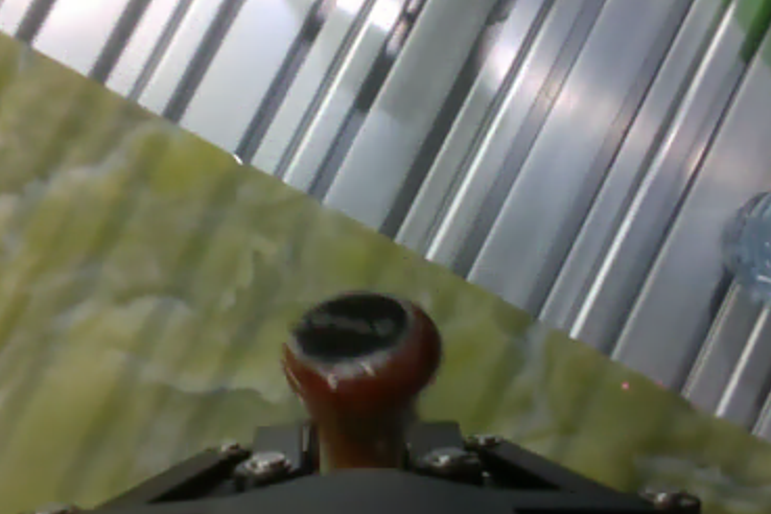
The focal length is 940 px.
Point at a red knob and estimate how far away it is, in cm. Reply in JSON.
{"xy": [362, 343], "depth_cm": 26.5}
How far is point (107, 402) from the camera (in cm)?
44.5
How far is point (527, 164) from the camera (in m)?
0.47
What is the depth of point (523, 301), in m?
0.46
